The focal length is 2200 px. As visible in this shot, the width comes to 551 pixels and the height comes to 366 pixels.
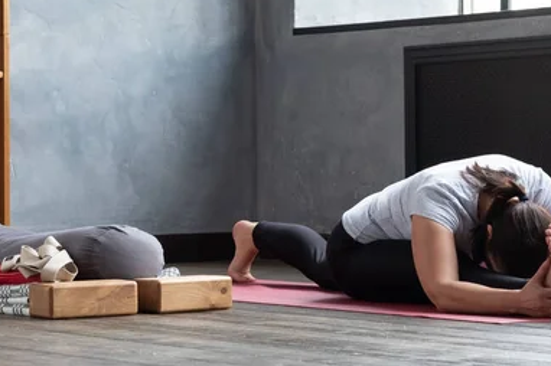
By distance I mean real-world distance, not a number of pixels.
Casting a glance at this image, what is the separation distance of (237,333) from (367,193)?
419cm

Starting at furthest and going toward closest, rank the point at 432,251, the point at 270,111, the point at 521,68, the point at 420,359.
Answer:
1. the point at 270,111
2. the point at 521,68
3. the point at 432,251
4. the point at 420,359

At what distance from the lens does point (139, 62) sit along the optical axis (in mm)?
9083

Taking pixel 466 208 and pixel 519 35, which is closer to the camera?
pixel 466 208

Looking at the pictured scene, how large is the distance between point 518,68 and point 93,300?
9.95ft

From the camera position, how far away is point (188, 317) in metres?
5.42

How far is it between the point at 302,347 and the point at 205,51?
508 cm

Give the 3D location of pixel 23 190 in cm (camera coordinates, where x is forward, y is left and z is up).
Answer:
(862, 99, -3)

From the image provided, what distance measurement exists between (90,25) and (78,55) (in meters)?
0.14

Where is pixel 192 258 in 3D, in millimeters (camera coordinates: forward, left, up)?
(9254, 349, -318)

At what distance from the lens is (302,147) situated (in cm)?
939

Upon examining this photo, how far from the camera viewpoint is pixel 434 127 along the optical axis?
852cm

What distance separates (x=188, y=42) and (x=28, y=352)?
5090 millimetres

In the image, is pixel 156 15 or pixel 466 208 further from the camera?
pixel 156 15

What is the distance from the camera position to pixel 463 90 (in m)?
8.33

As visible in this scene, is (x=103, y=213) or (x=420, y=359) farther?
(x=103, y=213)

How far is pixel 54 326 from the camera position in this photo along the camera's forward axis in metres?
5.11

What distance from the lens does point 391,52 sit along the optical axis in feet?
28.8

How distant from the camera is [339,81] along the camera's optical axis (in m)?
9.12

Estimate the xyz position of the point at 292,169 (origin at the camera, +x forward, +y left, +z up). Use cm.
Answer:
(945, -7, 6)

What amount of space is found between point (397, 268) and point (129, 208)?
3391 mm

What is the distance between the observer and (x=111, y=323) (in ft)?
17.0

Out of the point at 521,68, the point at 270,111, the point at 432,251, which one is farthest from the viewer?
the point at 270,111
